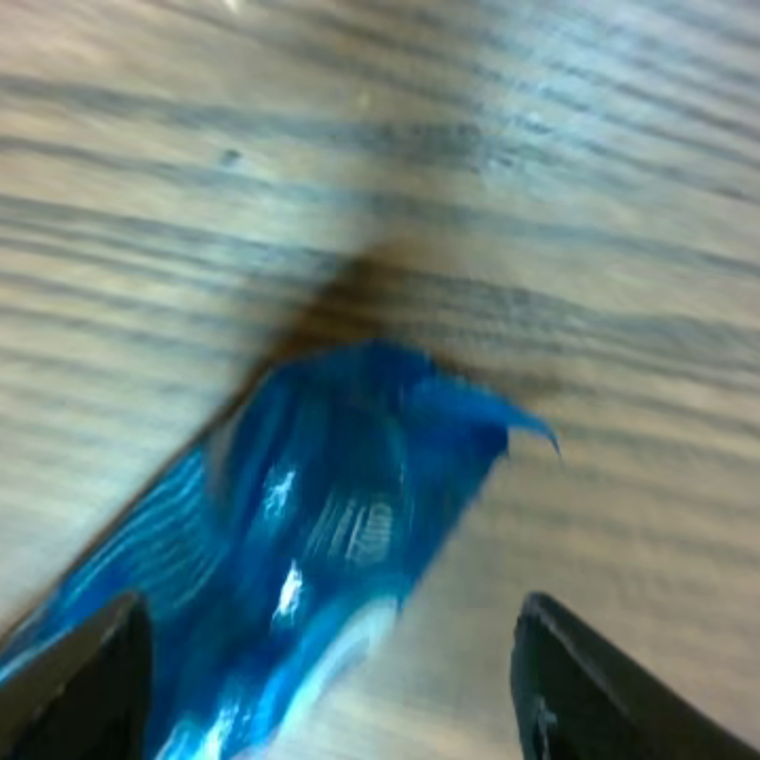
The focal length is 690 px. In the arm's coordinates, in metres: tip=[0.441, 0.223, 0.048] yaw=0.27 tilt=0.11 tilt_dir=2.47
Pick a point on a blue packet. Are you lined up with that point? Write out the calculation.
Blue packet: pixel (277, 541)
Spot straight below the gripper: (339, 523)
Gap right in the image ≈ -0.011 m
Gap up in the image ≈ -0.004 m
Image right, in the arm's axes = (cos(yaw), sin(yaw)) = (cos(0.27), sin(0.27)) = (0.964, 0.267)
Image up, in the arm's axes = (-sin(yaw), cos(yaw)) = (-0.267, 0.964)
Move = gap right × image right + gap up × image up = -0.011 × (0.964, 0.267) + (-0.004) × (-0.267, 0.964) = (-0.010, -0.007) m
Goal = tip + move = (0.441, 0.223) + (-0.010, -0.007) = (0.431, 0.216) m
Distance to move = √((-0.010)² + (-0.007)²) = 0.012 m
Lined up (within 0.02 m)? 0.012 < 0.02, so yes
